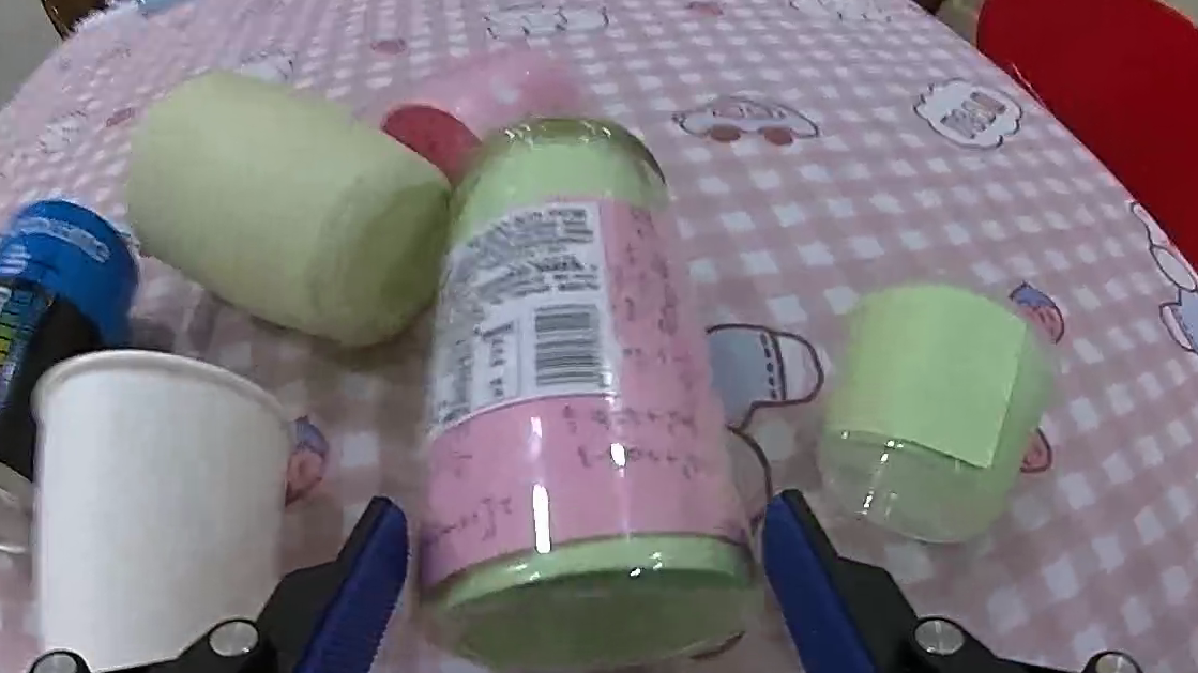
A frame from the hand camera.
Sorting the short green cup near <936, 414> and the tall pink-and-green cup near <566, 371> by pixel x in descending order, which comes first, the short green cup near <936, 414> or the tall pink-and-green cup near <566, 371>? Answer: the short green cup
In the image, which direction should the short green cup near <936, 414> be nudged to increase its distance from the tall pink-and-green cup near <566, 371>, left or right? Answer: right
